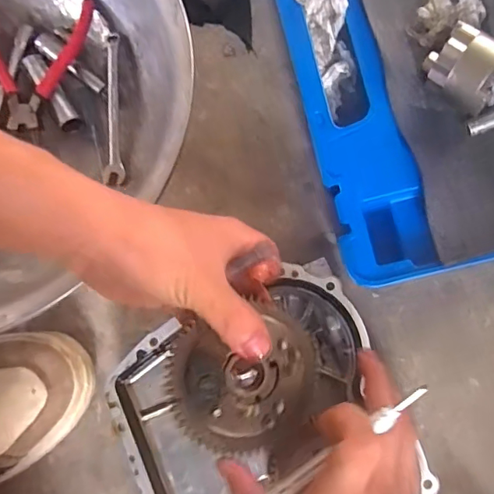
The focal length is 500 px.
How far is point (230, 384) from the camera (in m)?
0.299
